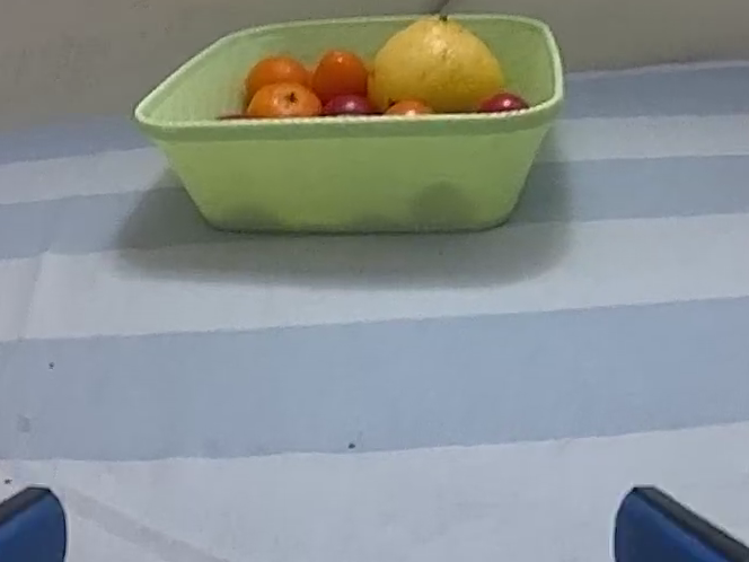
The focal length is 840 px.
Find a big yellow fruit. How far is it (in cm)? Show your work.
Position in the image: (440, 62)
Edge pixels: (373, 64), (499, 64)
Size in the image = 499 - 373 = 126 px
Physical size: about 6.0 cm
Depth = focal length * physical size / size in the image = 840 * 6.0 / 126 = 40.0 cm
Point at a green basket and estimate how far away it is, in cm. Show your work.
Position in the image: (327, 174)
Edge pixels: (142, 127), (553, 121)
Size in the image = sqrt((553 - 142)^2 + (127 - 121)^2) = 411 px
Physical size: about 16.1 cm
Depth = focal length * physical size / size in the image = 840 * 16.1 / 411 = 32.9 cm
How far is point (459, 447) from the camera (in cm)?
24.2
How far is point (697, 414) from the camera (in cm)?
24.0
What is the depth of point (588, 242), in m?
0.329
